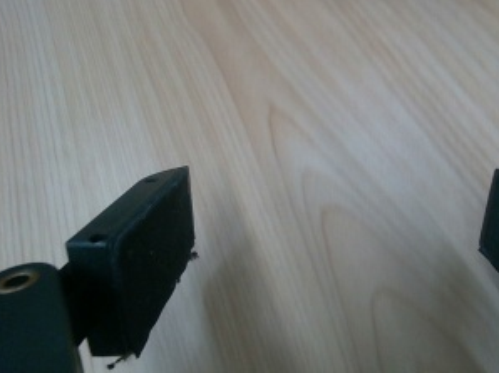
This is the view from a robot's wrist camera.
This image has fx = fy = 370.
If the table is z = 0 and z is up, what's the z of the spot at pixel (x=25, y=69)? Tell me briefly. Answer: It's 0.0 cm up.
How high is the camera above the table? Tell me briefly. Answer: It's 11.1 cm up.
